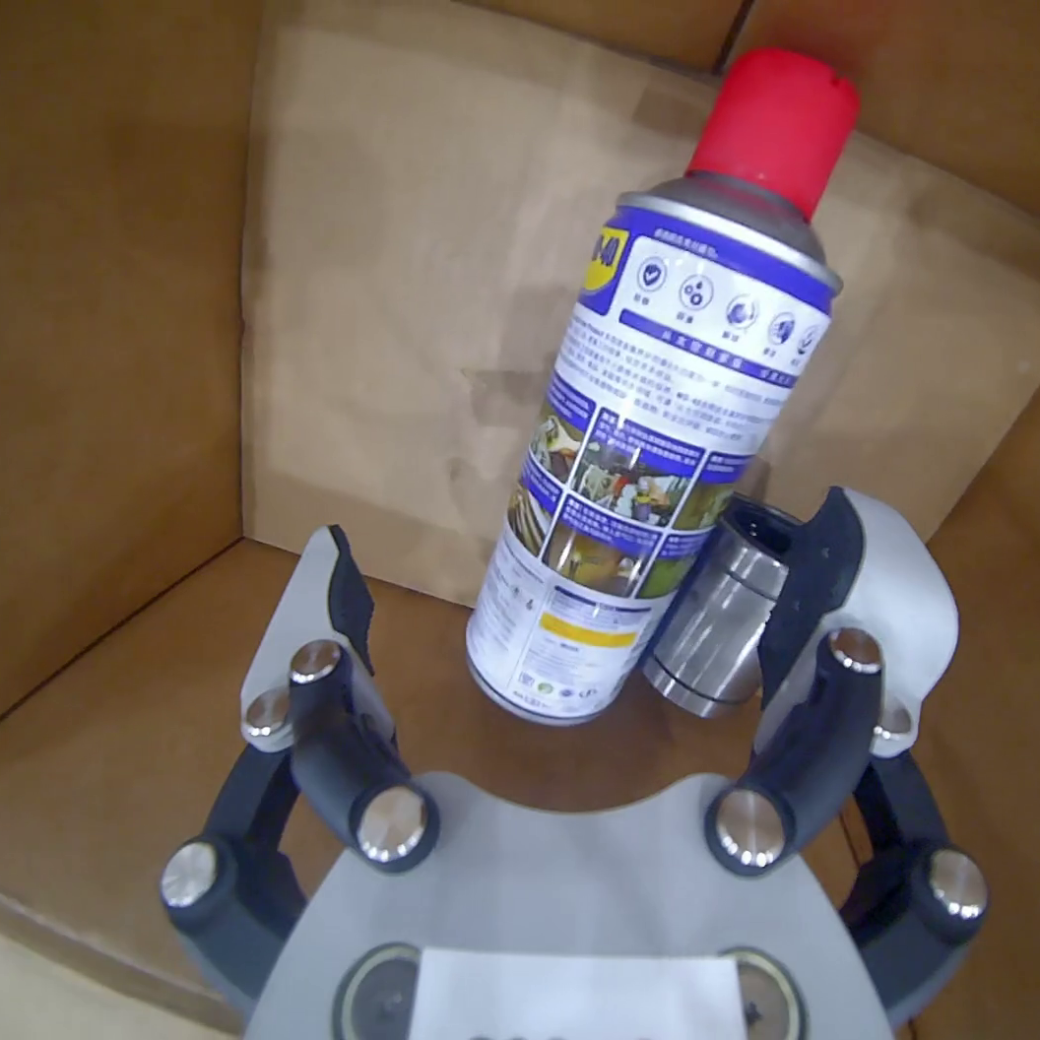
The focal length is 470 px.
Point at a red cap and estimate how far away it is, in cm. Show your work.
Position in the image: (776, 132)
Edge pixels: (755, 182), (808, 57)
Size in pixels = √((808 - 755)² + (182 - 57)²) = 136 px
Physical size ≈ 2.9 cm
Distance = focal length · physical size / size in pixels = 470 · 2.9 / 136 = 10.0 cm
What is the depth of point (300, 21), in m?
0.130
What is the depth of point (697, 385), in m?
0.107
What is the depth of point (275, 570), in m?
0.210
